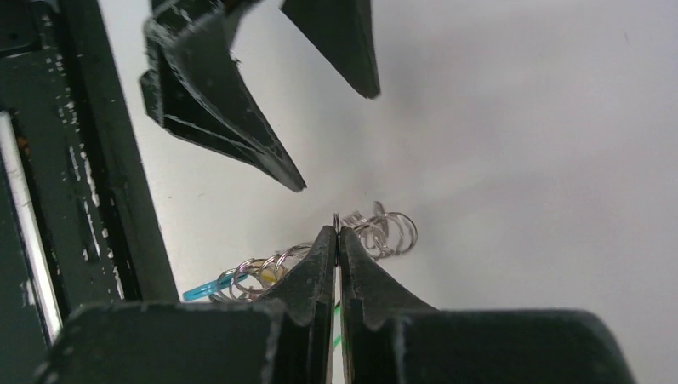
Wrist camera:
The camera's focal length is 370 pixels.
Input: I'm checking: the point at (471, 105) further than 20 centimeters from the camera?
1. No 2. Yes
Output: 2.
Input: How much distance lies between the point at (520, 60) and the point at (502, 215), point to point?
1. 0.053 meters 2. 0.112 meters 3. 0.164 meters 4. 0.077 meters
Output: 3.
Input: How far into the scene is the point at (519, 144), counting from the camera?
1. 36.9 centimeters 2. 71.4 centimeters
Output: 1.
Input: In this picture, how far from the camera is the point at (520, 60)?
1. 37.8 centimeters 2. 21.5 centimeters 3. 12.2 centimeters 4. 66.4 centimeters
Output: 1.
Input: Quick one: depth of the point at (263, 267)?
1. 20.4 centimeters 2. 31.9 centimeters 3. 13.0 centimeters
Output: 2.
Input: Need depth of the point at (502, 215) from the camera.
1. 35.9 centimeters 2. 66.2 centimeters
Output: 1.
